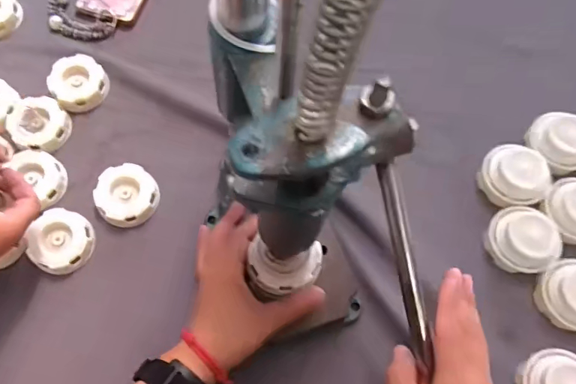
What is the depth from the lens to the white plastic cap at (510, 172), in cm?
45.6
